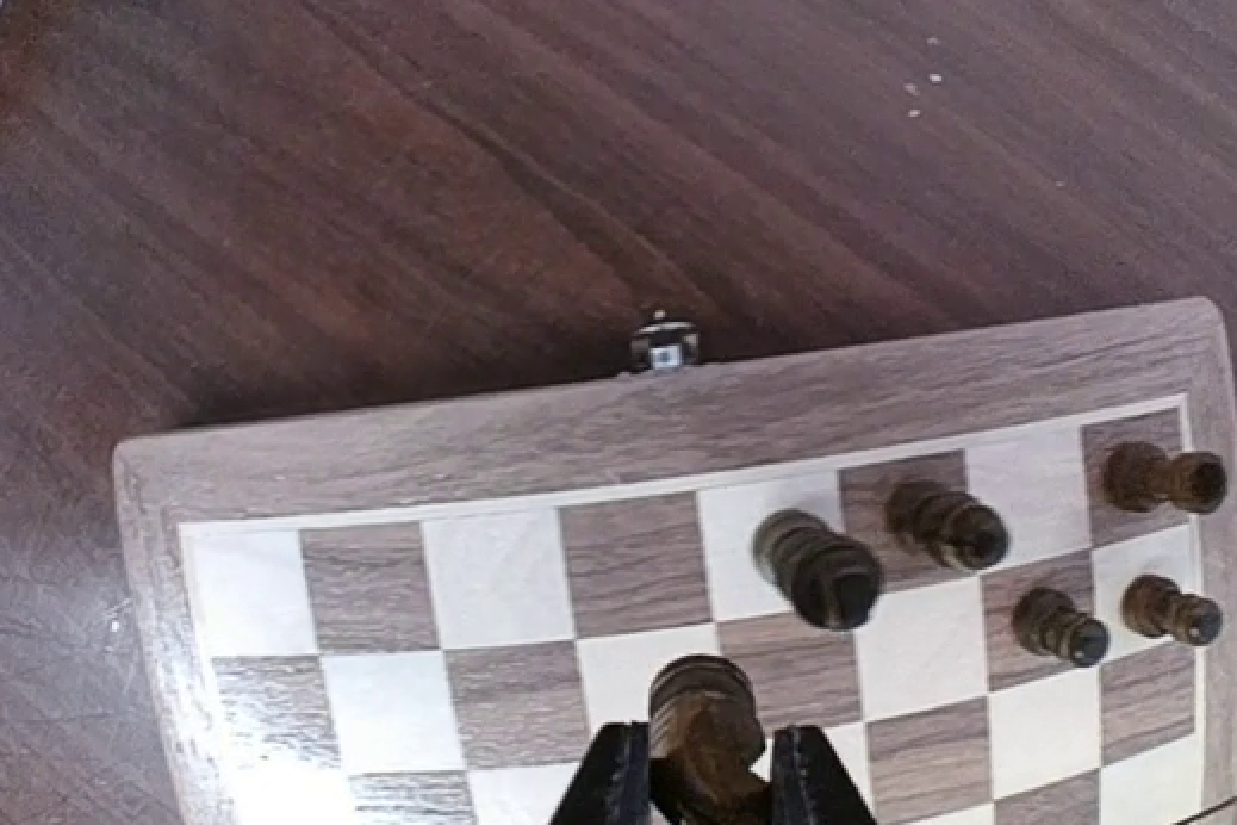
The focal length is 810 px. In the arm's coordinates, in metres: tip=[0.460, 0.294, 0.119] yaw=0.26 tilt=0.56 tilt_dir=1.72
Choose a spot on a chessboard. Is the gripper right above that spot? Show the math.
Chessboard: at (403, 606)
Going straight down, the gripper lands at: (711, 765)
Error right in the image ≈ -0.063 m
Error up in the image ≈ 0.005 m
Image right, in the arm's axes = (cos(yaw), sin(yaw)) = (cos(0.26), sin(0.26)) = (0.966, 0.257)
Image up, in the arm's axes = (-sin(yaw), cos(yaw)) = (-0.257, 0.966)
Move = error right × image right + error up × image up = -0.063 × (0.966, 0.257) + 0.005 × (-0.257, 0.966) = (-0.062, -0.011) m
Goal = tip + move = (0.460, 0.294) + (-0.062, -0.011) = (0.398, 0.283) m
Length of the move = √((-0.062)² + (-0.011)²) = 0.063 m
Lined up (within 0.02 m)? 0.063 ≥ 0.02, so no
